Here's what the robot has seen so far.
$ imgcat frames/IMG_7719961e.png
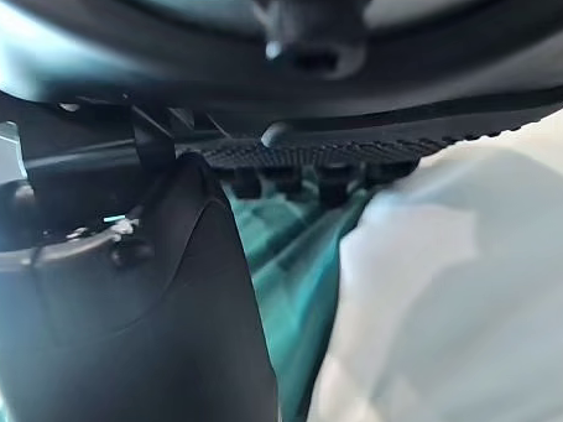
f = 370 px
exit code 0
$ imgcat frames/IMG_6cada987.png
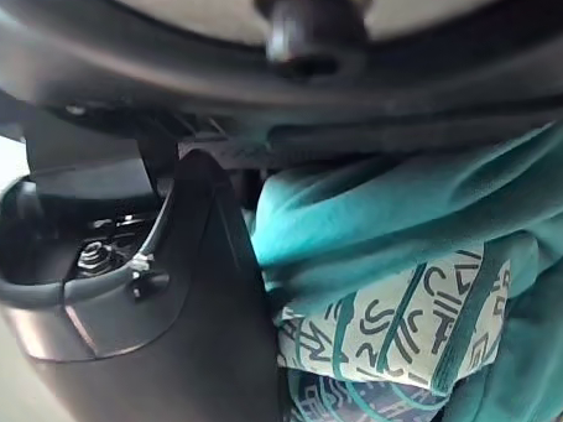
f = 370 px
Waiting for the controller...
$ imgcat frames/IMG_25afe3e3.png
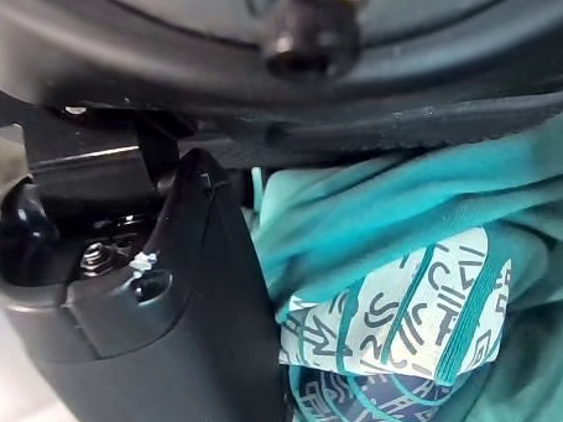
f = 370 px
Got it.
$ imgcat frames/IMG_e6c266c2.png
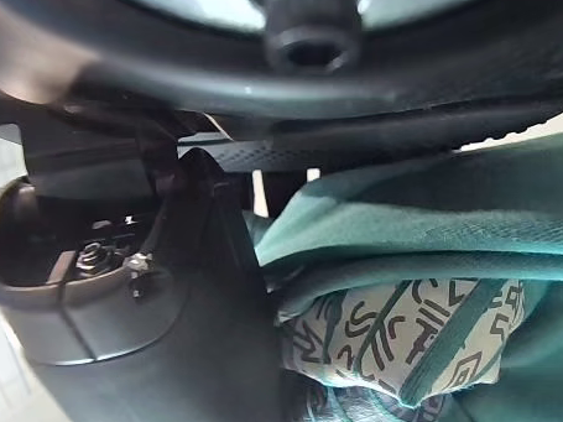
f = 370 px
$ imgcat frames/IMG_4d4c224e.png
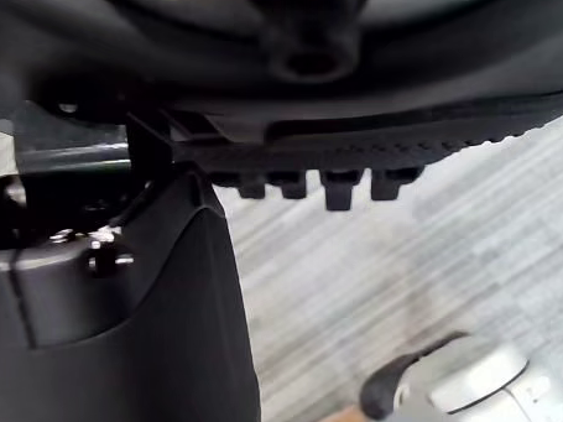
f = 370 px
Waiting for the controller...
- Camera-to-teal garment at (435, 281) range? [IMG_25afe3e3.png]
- 8.8 cm.
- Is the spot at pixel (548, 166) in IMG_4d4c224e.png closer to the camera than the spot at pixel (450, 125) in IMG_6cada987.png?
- No.
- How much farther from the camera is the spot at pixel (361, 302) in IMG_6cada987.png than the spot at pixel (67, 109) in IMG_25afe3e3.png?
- 2.3 cm.
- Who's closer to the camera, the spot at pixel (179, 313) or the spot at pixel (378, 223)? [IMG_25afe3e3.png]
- The spot at pixel (179, 313).
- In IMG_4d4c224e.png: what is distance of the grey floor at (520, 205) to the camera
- 55.8 cm.
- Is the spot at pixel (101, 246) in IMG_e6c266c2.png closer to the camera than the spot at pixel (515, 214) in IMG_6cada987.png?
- Yes.
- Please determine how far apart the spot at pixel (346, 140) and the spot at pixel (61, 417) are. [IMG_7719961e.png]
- 6.5 cm.
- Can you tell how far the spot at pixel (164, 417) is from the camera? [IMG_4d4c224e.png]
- 5.3 cm.
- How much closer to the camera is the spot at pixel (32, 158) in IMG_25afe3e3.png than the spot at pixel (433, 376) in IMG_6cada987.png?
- 2.6 cm.
